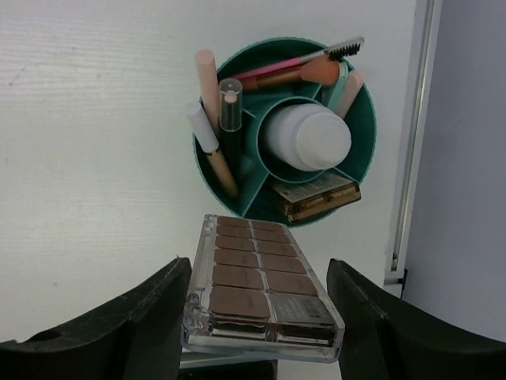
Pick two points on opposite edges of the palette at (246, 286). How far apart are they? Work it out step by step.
Actual size ≈ 4.8 cm
Edge pixels: (190, 281), (327, 295)
Size in pixels = √((327 - 190)² + (295 - 281)²) = 138 px
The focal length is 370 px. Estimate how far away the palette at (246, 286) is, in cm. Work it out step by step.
Distance = focal length × actual size / size in pixels = 370 × 4.8 / 138 = 12.9 cm
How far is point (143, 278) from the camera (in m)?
0.396
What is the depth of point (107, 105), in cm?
34.5
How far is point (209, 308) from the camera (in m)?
0.112
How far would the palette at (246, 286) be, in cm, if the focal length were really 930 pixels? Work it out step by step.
Distance = focal length × actual size / size in pixels = 930 × 4.8 / 138 = 32.3 cm
